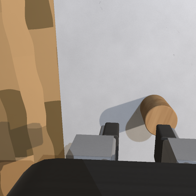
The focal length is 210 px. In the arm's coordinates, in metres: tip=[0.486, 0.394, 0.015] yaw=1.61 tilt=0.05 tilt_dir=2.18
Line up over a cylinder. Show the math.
Cylinder: at (157, 113)
Where the gripper would land: (128, 99)
Offset right in the picture ≈ 0.025 m
Offset up in the picture ≈ -0.001 m
Picture right, in the arm's axes = (cos(yaw), sin(yaw)) = (cos(1.61), sin(1.61)) = (-0.039, 0.999)
Picture up, in the arm's axes = (-sin(yaw), cos(yaw)) = (-0.999, -0.039)
Move = offset right × picture right + offset up × picture up = 0.025 × (-0.039, 0.999) + (-0.001) × (-0.999, -0.039) = (0.000, 0.025) m
New position = tip + move = (0.486, 0.394) + (0.000, 0.025) = (0.486, 0.419) m
Distance to move = √(0.000² + 0.025²) = 0.025 m
Already lined up (within 0.02 m)? 0.025 ≥ 0.02, so no
